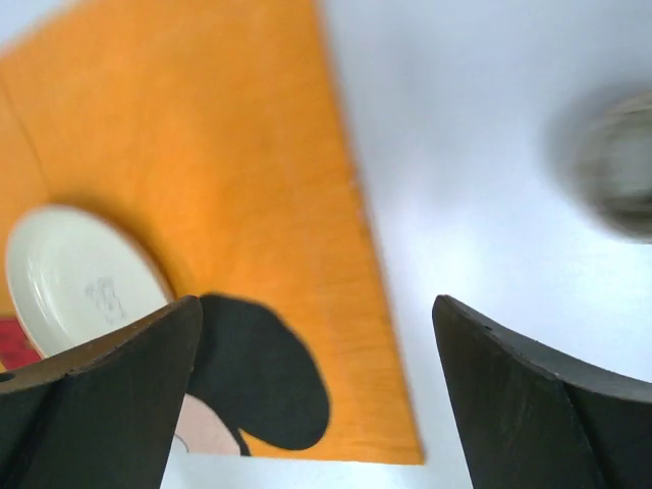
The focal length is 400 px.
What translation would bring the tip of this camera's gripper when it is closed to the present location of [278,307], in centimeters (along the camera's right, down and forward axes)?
(-3.4, 2.7, 16.9)

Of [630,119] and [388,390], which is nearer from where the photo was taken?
[630,119]

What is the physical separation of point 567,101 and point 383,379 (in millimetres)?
221

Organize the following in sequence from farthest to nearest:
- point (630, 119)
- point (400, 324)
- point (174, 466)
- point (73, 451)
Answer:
1. point (174, 466)
2. point (400, 324)
3. point (630, 119)
4. point (73, 451)

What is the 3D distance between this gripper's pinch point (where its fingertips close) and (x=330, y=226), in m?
0.137

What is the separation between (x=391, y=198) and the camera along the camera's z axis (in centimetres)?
26.1

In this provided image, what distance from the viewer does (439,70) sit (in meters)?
0.228

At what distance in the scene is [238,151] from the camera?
28.5cm

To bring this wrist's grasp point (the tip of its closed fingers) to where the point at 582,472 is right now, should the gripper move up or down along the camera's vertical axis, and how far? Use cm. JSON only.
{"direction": "down", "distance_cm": 1.8}

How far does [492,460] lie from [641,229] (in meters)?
0.185

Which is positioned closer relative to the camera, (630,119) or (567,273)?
(630,119)

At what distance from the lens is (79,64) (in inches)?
12.07

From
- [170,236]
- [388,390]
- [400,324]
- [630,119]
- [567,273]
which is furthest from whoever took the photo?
[170,236]

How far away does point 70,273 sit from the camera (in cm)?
38.2

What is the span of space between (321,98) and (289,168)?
0.051m

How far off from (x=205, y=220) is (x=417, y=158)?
0.555 feet

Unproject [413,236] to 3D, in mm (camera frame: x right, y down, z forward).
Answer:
(58, -7, 265)

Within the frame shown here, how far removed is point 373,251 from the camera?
0.276m

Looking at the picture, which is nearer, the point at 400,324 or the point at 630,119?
the point at 630,119

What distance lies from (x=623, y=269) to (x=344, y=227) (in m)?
0.169

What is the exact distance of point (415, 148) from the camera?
247 mm

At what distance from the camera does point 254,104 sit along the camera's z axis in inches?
10.65

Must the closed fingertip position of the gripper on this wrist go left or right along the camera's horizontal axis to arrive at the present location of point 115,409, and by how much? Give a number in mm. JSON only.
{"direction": "left", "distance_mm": 43}

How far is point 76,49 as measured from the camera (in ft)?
0.995

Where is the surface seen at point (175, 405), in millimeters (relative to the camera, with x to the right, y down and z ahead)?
(-47, 49, 123)

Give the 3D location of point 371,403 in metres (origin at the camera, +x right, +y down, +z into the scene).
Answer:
(0.036, 0.125, 0.319)

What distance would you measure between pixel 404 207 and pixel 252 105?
0.124 meters
